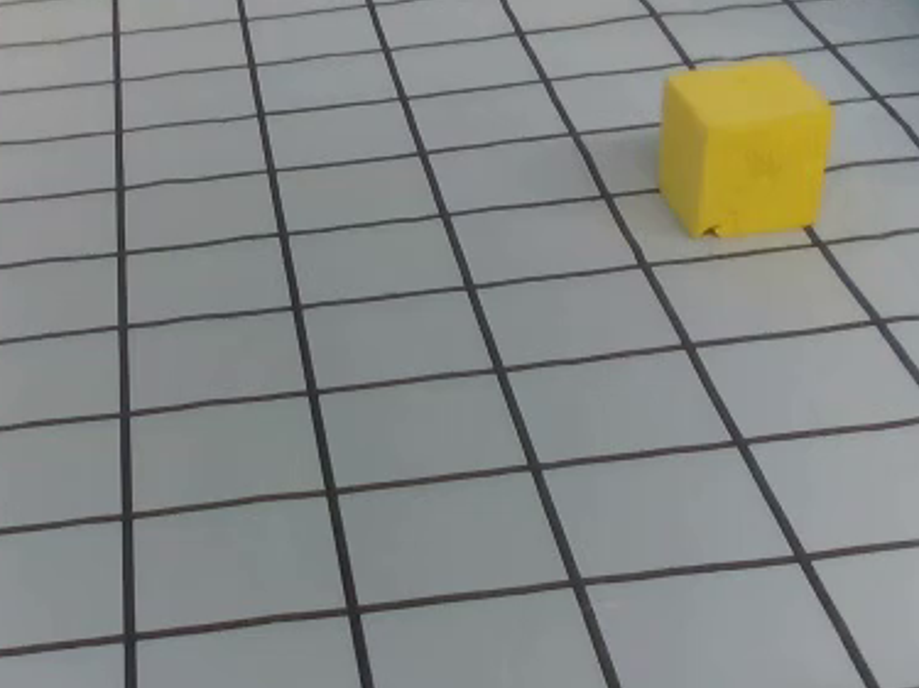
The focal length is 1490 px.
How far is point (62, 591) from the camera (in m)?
0.339
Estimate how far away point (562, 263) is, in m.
0.432
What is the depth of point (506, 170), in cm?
47.6
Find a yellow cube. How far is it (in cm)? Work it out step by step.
Position in the image: (743, 148)
Edge pixels: (746, 62), (746, 236)
Size in pixels = 236 - 62 = 174 px
Real size ≈ 4.9 cm
Depth = focal length · real size / size in pixels = 1490 · 4.9 / 174 = 42.0 cm
